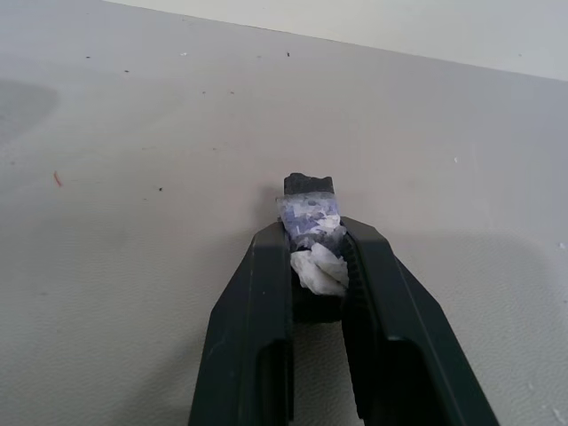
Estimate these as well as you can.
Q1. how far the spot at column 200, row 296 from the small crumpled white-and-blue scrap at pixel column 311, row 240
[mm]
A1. 34 millimeters

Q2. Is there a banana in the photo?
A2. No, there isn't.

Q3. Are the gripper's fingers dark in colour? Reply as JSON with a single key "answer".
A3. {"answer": "yes"}

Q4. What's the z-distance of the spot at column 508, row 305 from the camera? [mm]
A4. 99 millimeters

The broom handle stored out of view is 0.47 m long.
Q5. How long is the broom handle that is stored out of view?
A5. The broom handle is 0.47 m long.

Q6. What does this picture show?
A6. Two dark gripper fingers are closed around a small crumpled white and bluish scrap with a dark piece behind it, above a pale grey surface dotted with specks.

